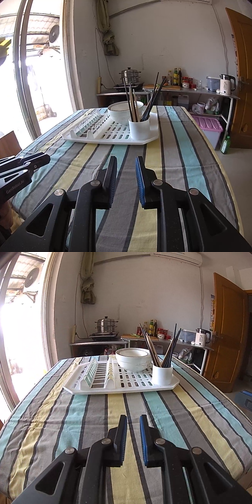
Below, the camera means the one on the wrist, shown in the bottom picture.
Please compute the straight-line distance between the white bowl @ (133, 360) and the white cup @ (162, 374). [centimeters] 11.9 cm
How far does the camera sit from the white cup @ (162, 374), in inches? 14.1 in
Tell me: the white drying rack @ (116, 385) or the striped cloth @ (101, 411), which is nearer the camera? the striped cloth
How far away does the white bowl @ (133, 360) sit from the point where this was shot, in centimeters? 42.2 cm
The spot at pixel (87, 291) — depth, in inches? 54.1 in
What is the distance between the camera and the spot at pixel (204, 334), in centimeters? 117.5 cm
